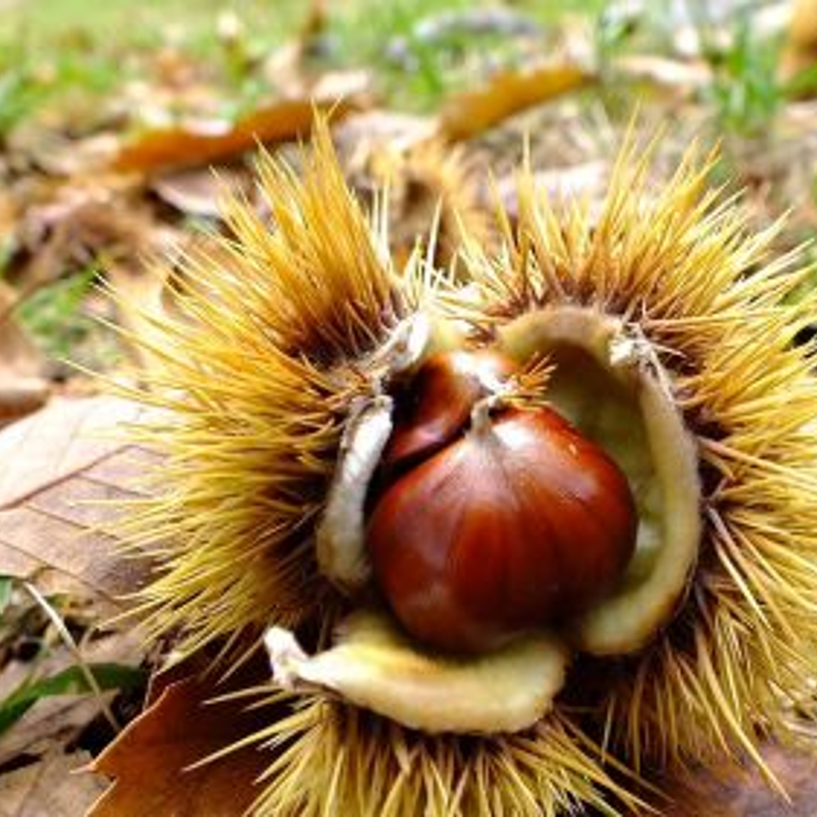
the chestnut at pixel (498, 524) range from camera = 0.20 meters
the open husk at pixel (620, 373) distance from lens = 0.22 meters
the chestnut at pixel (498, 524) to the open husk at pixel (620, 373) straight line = 0.03 meters
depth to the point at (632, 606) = 0.21 meters
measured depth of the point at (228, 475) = 0.21 meters
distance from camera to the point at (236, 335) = 0.21 meters
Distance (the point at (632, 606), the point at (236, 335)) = 0.05 meters
